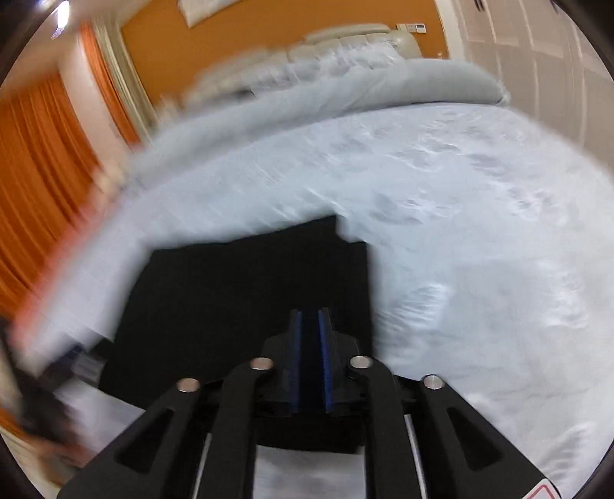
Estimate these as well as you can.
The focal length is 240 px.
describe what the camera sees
A dark gripper is over a black piece of clothing lying on a pale patterned bed, with orange curtains and an orange wall behind.
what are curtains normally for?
They cover a window to block light and give privacy.
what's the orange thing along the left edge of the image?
It's an orange curtain.
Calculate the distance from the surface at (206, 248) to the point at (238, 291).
12.3 cm
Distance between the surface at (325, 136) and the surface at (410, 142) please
22.4 cm
